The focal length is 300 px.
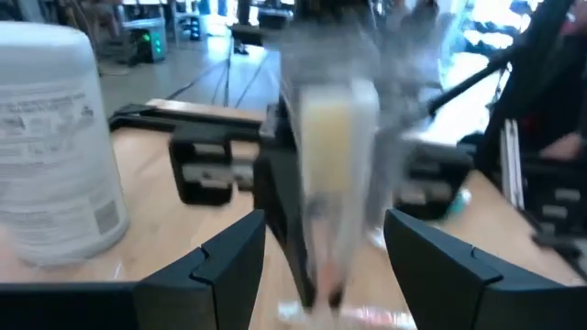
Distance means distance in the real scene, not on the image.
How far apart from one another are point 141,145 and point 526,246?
61.4 cm

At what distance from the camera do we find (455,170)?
0.592 ft

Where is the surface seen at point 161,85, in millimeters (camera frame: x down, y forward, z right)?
(-933, 3349, -1519)

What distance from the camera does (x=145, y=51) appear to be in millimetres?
3937

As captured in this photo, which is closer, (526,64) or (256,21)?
(526,64)

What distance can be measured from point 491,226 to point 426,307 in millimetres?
428

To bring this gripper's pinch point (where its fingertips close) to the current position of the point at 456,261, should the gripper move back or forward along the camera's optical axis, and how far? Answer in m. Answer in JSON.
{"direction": "back", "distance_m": 0.043}

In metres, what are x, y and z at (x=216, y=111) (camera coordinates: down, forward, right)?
(-0.131, 0.685, -0.182)

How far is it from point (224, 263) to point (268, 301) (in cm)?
24.2

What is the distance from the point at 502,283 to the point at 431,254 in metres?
0.02

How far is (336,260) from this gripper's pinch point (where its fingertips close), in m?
0.03

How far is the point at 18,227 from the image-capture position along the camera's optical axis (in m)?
0.25

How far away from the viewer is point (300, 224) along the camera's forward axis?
14.3cm

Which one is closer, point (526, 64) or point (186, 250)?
point (186, 250)

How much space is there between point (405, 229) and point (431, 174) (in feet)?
0.36

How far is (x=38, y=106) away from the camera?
0.715 feet

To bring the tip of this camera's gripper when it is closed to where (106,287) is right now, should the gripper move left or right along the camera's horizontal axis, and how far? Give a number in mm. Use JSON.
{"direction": "left", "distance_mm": 33}

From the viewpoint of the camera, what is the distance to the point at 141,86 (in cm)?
323.7

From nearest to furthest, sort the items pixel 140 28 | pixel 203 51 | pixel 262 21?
pixel 262 21 → pixel 140 28 → pixel 203 51

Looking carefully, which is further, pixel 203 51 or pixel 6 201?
pixel 203 51

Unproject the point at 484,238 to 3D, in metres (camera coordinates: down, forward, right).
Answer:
(0.096, 0.398, 0.256)

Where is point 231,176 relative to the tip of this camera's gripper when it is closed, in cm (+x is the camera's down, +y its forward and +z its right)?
(-1.4, 7.6, -5.0)

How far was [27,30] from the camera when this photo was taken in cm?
22.4

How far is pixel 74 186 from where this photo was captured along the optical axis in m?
0.26

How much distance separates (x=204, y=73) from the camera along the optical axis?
392.2 centimetres

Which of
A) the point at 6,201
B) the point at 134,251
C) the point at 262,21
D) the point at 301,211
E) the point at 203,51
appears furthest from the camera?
the point at 203,51

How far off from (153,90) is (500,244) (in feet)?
11.37
